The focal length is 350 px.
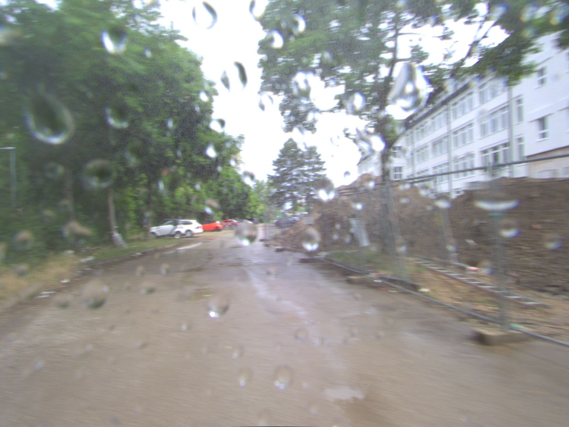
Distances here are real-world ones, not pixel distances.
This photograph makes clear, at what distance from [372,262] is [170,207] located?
2630 centimetres

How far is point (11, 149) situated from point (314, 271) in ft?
48.0

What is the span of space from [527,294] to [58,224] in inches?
496

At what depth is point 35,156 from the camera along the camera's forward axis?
11897mm

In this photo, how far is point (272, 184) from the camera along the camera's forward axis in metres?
71.8

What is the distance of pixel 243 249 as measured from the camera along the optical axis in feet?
51.3

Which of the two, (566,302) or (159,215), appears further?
(159,215)

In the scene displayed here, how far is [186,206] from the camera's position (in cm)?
3826

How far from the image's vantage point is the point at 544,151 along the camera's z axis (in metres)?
28.9

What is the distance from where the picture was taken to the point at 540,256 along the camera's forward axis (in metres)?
8.02

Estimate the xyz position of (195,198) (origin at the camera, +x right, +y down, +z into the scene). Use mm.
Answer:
(-9839, -1663, 38433)

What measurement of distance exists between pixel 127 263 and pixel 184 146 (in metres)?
7.22

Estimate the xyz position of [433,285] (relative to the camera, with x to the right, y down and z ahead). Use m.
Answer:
(2.84, 1.32, 6.73)

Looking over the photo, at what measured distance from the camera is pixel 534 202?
9.58 m

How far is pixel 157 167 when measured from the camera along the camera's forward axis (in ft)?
58.7

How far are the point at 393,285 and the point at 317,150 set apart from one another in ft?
217

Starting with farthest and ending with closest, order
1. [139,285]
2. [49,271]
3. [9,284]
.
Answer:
[49,271]
[139,285]
[9,284]

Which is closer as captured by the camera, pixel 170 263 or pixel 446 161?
pixel 170 263

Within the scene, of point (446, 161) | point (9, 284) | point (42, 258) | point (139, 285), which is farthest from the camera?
point (446, 161)

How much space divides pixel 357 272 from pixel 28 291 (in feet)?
22.8

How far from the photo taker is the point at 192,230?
28.9m

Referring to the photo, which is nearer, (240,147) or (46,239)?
(46,239)

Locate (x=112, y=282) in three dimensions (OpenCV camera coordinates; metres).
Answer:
(-3.98, 1.54, 7.92)
